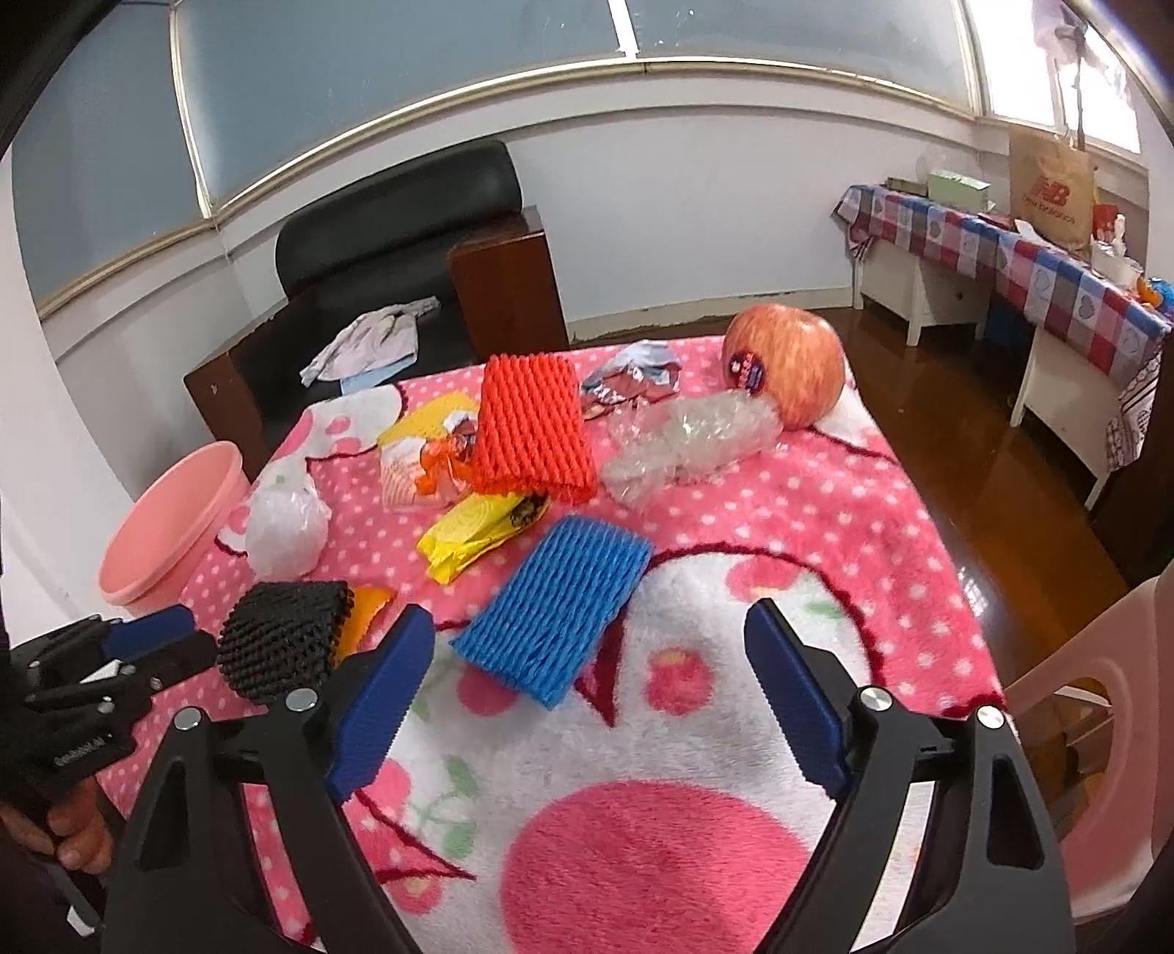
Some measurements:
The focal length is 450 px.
1. If a push sent the yellow wrapper sliding away from the apple, which direction would it head from the camera's viewpoint, right or left?
Left
2. If a plate must go to the left of both the apple and the yellow wrapper in the image, which one must it go beside, the yellow wrapper or the apple?
The yellow wrapper
